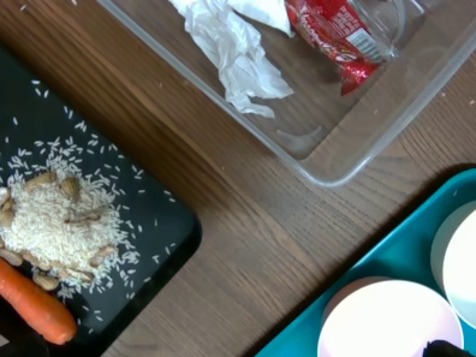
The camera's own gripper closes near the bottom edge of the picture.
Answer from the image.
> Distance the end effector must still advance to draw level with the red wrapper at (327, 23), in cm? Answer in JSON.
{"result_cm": 25.6}
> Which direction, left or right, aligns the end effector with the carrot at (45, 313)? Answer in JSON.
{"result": "left"}
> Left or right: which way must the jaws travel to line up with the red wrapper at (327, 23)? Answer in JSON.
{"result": "right"}
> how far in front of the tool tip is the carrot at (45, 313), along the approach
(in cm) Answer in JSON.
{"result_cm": 18.8}
